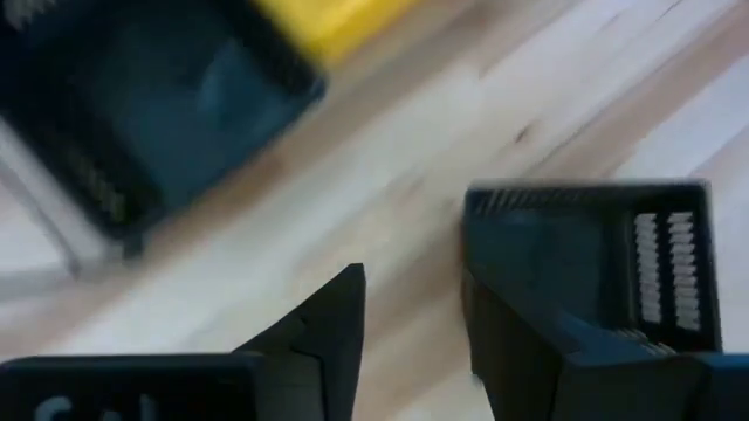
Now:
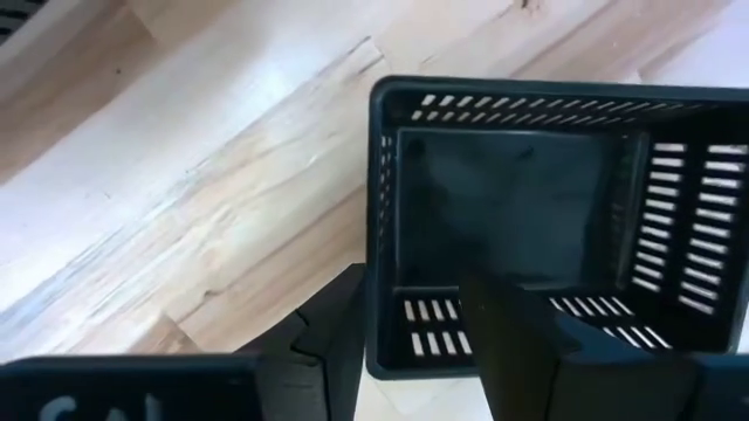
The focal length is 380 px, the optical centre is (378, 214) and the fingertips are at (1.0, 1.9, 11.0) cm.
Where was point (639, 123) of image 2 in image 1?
[623, 204]
